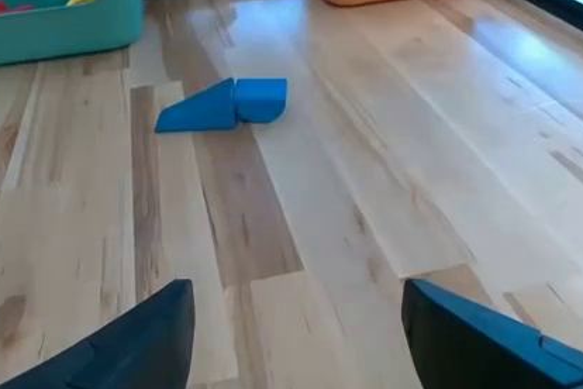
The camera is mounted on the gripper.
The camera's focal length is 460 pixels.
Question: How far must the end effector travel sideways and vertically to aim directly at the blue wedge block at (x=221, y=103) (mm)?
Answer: Adjust 39 mm to the left and 19 mm up.

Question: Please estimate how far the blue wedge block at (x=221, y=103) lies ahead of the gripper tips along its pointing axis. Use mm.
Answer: Around 242 mm forward.

